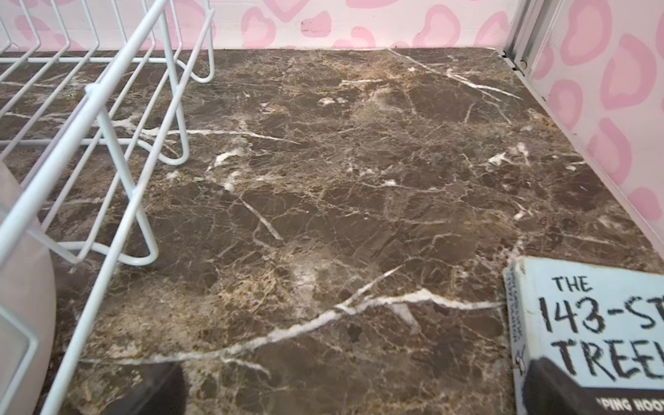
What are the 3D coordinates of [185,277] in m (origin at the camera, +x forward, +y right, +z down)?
(0.212, -0.084, 0.037)

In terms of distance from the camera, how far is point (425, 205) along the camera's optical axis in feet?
0.809

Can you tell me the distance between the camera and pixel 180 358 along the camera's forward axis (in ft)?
0.606

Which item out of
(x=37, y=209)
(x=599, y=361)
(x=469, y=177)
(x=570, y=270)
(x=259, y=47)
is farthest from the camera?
(x=259, y=47)

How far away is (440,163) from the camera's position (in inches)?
10.76

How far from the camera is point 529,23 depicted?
0.400 meters

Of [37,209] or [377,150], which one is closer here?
[37,209]

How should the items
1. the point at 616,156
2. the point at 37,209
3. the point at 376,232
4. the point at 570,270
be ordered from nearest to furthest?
the point at 37,209 < the point at 570,270 < the point at 376,232 < the point at 616,156

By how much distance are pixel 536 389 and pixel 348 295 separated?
0.409ft

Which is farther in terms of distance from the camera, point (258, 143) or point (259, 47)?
point (259, 47)

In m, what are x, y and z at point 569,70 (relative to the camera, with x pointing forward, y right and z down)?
(0.377, 0.275, -0.148)

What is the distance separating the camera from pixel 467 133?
29.7 centimetres

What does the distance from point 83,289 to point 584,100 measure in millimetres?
470

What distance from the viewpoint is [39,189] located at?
0.099 m

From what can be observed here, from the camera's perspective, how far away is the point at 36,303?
0.173 m

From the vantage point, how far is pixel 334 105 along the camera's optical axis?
32.1 cm

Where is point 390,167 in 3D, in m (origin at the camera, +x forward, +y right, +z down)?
(0.269, 0.046, -0.030)

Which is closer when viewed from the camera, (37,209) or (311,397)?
(37,209)

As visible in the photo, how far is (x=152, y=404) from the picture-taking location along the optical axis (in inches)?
3.44

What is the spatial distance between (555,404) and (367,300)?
5.06 inches

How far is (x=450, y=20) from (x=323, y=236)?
33.8 cm

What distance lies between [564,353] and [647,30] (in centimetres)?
30.1
